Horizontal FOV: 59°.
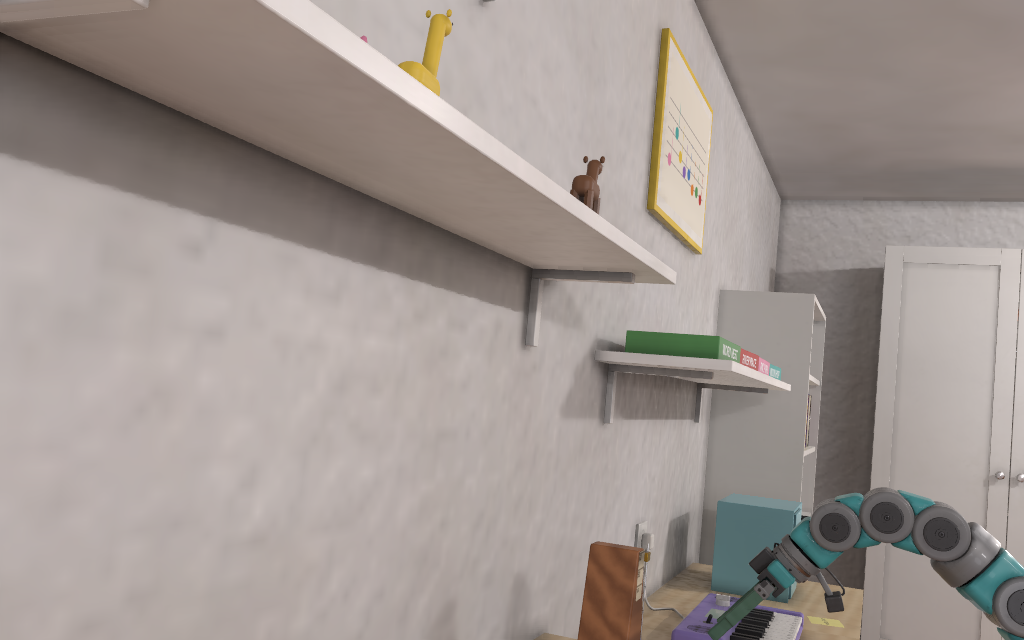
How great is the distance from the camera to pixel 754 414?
2917mm

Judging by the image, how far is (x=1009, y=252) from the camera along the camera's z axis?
141.72 inches

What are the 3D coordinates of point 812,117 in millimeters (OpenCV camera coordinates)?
(1073, -723, 3228)

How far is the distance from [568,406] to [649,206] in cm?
62.1

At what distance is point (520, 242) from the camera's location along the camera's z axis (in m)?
1.16

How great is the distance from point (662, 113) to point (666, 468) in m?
0.94

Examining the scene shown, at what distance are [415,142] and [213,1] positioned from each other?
25.8 centimetres

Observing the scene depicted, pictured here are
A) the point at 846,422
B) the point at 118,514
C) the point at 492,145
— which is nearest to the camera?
the point at 118,514

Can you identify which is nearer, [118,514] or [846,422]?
[118,514]

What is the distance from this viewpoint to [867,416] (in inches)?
168.19

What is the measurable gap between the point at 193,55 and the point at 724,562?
218.3cm

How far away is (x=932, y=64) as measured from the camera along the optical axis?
104.49 inches

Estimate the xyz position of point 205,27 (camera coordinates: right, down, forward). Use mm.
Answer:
(-173, -165, 509)

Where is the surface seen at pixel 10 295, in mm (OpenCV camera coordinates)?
(-317, -15, 571)

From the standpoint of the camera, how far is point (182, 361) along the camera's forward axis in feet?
2.35

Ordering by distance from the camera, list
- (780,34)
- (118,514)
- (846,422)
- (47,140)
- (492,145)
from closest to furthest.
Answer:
(47,140)
(118,514)
(492,145)
(780,34)
(846,422)

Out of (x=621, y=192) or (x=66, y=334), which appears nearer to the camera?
(x=66, y=334)

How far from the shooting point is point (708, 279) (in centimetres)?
281.3

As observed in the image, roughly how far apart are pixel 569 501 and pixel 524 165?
96.5 cm

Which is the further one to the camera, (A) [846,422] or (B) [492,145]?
(A) [846,422]

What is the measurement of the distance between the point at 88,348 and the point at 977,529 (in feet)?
3.82

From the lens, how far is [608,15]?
1696 millimetres

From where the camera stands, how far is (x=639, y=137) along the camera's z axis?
195.3 cm
